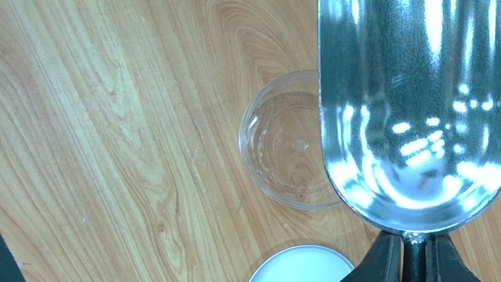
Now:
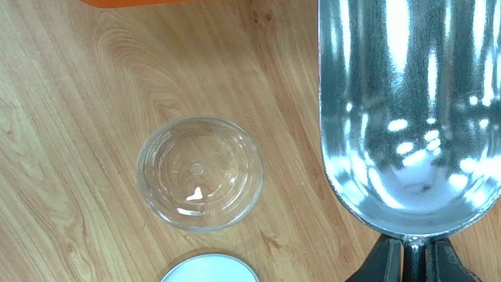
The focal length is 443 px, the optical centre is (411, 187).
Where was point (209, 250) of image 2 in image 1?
[306, 242]
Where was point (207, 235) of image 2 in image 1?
[305, 223]
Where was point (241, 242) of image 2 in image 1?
[343, 235]
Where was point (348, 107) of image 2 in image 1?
moved
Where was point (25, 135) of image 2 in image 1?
[127, 97]
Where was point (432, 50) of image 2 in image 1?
moved
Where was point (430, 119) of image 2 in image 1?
moved
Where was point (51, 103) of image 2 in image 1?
[155, 64]
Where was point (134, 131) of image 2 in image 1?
[236, 100]
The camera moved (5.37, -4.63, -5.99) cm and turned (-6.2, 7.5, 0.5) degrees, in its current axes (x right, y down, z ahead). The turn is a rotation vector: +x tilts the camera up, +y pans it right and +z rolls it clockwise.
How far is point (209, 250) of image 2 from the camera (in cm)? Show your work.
In image 1: (306, 242)
Lens distortion: small
Corrected for the turn = (306, 242) rotated by (6.2, -7.5, -0.5) degrees = (244, 196)
Disparity in y = 196 - 250 = -54 px
Pixels from centre = 196 - 187 = 9 px
Depth = (focal length × move down - pixels from centre × move ahead) / disparity = (443 × (-4.63) - 9 × (-5.99)) / (-54) = (-2051.09 - (-53.91)) / (-54) = -1997.18 / (-54) = 37.0 cm
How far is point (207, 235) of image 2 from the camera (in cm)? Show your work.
In image 1: (305, 223)
Lens distortion: small
Corrected for the turn = (305, 223) rotated by (6.2, -7.5, -0.5) degrees = (242, 177)
Disparity in y = 177 - 235 = -58 px
Pixels from centre = 177 - 187 = -10 px
Depth = (focal length × move down - pixels from centre × move ahead) / disparity = (443 × (-4.63) - (-10) × (-5.99)) / (-58) = (-2051.09 - 59.9) / (-58) = -2110.99 / (-58) = 36.4 cm
